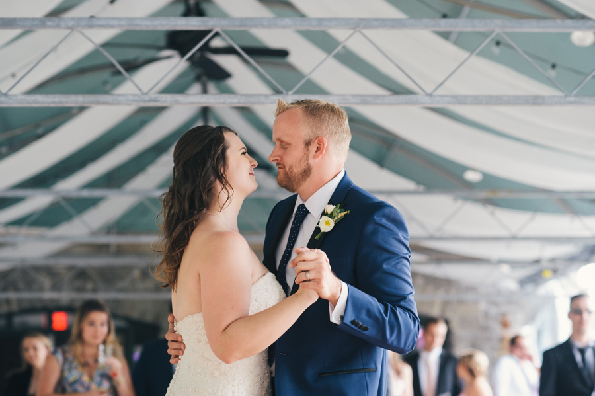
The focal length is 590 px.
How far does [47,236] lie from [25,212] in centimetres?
54

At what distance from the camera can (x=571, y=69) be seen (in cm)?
504

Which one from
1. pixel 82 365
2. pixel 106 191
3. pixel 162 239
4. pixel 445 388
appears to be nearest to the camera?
pixel 162 239

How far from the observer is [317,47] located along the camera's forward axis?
6285 mm

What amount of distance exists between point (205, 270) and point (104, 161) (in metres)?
7.89

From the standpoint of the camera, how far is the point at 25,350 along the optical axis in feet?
20.7

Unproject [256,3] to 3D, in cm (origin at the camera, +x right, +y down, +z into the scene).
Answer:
(-43, -204, 623)

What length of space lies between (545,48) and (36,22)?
4.00 meters

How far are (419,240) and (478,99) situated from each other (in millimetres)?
5075

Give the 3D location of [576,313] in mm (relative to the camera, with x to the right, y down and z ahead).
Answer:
(2124, 880, 4512)

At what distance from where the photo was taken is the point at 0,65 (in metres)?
5.33

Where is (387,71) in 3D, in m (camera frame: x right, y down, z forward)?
(0.88, -1.23, 5.79)

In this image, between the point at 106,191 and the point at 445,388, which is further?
the point at 106,191

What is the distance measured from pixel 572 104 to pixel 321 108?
280 centimetres

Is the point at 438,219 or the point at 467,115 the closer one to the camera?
the point at 467,115

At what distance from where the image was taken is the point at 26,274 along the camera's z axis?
1426 cm

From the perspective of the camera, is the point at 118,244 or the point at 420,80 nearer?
the point at 420,80

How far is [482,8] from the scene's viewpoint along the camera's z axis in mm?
4930

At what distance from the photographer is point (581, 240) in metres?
8.95

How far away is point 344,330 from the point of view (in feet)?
5.65

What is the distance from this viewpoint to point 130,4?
19.9 feet

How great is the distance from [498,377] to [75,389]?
4911 mm

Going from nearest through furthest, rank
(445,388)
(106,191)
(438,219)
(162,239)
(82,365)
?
(162,239) < (82,365) < (445,388) < (106,191) < (438,219)
